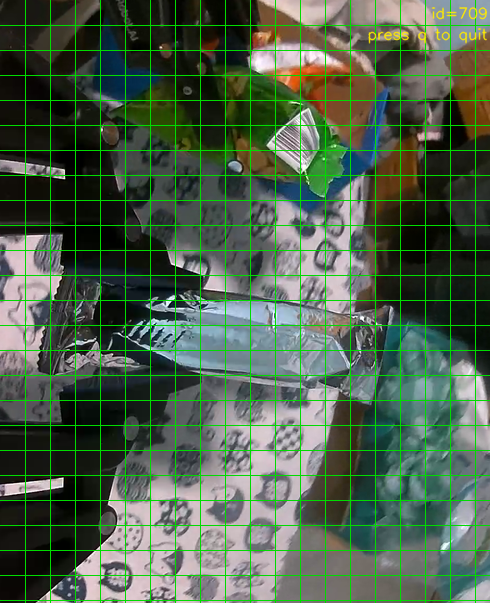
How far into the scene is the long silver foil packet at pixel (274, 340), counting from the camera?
about 118 millimeters
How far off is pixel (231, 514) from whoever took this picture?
about 258 millimeters
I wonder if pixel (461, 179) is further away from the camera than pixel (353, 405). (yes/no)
yes
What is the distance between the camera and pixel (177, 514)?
about 245 millimeters
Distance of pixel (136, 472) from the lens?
about 244 millimeters
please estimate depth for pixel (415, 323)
about 422 millimeters
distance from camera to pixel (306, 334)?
about 123 millimeters
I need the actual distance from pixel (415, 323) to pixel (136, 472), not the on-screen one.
about 410 millimeters
